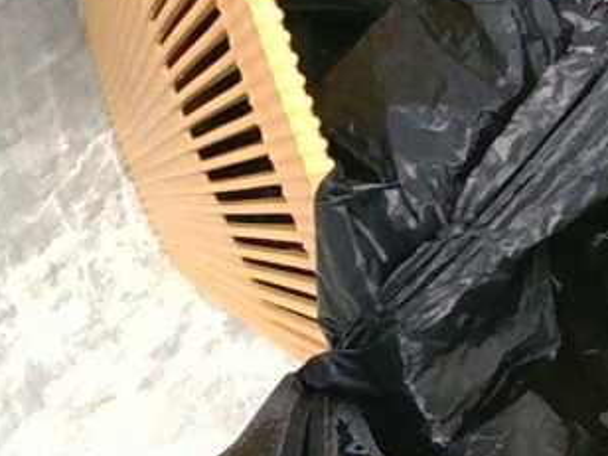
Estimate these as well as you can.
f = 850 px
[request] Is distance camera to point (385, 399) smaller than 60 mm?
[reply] nope
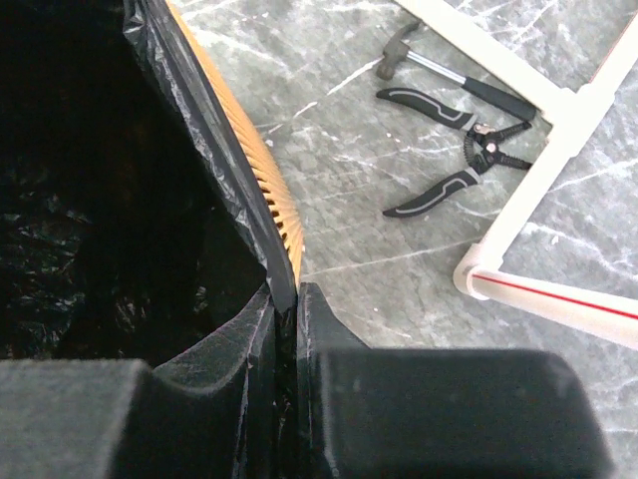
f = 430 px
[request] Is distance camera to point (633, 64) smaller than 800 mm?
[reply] yep
